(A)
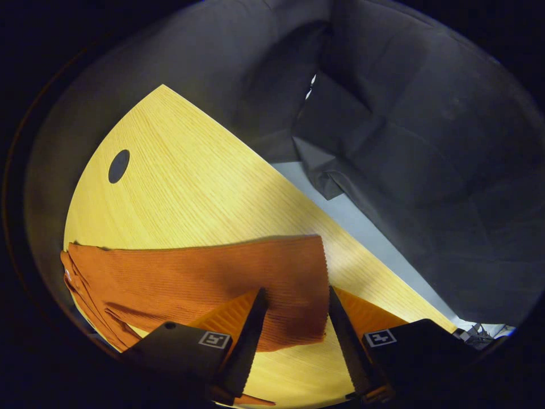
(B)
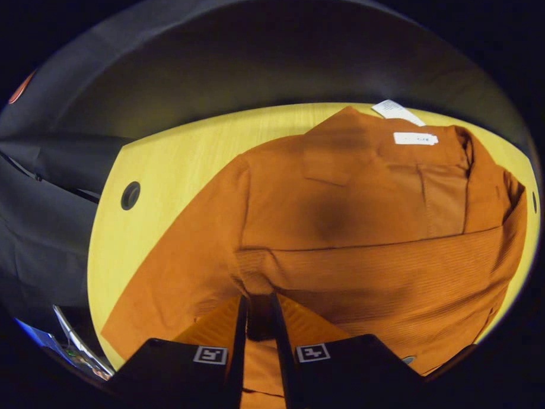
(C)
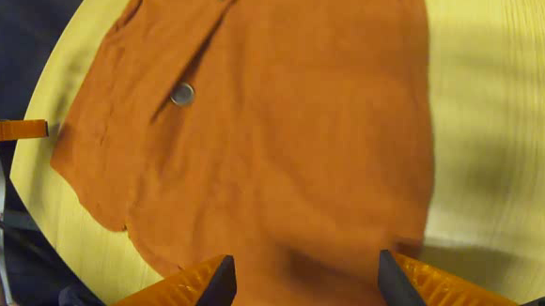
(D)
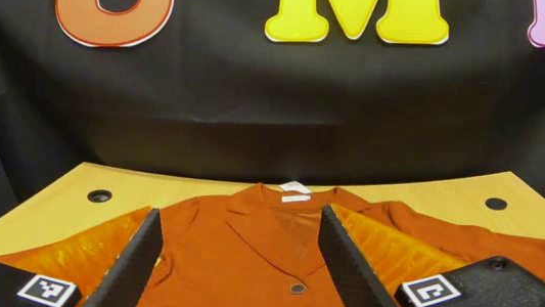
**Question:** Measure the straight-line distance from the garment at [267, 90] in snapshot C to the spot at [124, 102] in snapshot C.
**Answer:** 17.4 cm

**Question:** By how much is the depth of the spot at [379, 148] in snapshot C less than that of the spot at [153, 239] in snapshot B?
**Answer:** 3.8 cm

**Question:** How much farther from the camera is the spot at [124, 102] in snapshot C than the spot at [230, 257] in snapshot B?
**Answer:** 12.9 cm

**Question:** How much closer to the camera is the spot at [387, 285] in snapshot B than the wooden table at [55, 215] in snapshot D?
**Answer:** 38.6 cm

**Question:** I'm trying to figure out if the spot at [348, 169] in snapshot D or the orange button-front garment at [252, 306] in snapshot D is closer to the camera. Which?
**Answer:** The orange button-front garment at [252, 306] in snapshot D

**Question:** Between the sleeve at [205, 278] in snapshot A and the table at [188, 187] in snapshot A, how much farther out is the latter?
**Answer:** 2.3 cm

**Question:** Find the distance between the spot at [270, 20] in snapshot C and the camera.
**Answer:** 23.7 cm

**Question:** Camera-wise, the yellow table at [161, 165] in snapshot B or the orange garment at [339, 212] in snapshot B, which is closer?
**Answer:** The orange garment

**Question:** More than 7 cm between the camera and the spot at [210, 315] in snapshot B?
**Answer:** Yes

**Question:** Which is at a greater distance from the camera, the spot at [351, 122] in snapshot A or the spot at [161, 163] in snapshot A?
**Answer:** The spot at [351, 122] in snapshot A

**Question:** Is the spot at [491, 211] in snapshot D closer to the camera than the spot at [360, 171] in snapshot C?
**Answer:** No

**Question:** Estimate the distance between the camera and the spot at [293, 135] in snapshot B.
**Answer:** 21.2 cm

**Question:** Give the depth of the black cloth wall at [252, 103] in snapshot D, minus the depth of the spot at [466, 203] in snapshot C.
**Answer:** 44.9 cm

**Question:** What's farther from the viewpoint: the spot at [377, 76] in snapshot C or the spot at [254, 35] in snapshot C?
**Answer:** The spot at [254, 35] in snapshot C

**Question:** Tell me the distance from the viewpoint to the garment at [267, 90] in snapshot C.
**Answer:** 22.0 cm

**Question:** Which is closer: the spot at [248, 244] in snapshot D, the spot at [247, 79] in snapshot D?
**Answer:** The spot at [248, 244] in snapshot D

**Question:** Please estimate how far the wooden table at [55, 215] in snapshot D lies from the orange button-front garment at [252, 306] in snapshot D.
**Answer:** 40.4 cm

